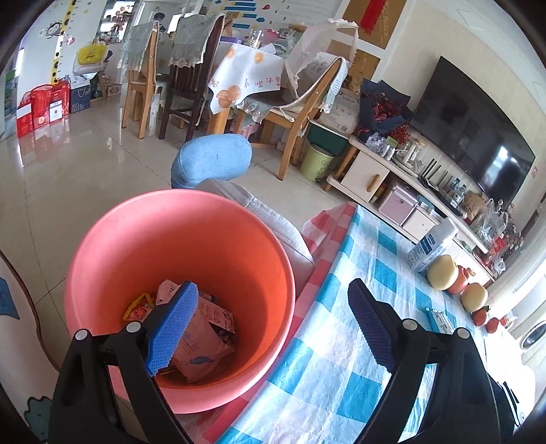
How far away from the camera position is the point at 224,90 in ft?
3.08

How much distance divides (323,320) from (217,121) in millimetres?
1185

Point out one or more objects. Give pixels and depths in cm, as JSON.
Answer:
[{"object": "pink bin", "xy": [177, 239], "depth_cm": 24.6}, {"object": "checked tablecloth", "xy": [341, 358], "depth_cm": 19.3}]

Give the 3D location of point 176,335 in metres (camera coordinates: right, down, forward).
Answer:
(-0.045, 0.050, 0.079)

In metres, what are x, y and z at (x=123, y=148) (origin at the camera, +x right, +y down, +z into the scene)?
(-1.036, -0.529, 1.093)

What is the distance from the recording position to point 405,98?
42.74 inches

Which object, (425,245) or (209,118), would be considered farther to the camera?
(209,118)

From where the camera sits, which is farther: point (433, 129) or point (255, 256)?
point (433, 129)

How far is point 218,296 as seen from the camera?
0.28m

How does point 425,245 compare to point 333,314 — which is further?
point 425,245

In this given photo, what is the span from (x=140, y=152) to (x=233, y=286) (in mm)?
1316

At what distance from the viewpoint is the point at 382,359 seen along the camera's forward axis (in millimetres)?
64

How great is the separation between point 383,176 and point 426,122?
23.26 inches

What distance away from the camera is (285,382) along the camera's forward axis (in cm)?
15.6

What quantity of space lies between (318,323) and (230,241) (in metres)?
0.14

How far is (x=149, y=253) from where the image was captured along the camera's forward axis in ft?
0.76

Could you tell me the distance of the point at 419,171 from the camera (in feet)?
4.34

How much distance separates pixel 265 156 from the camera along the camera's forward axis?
1.60 meters
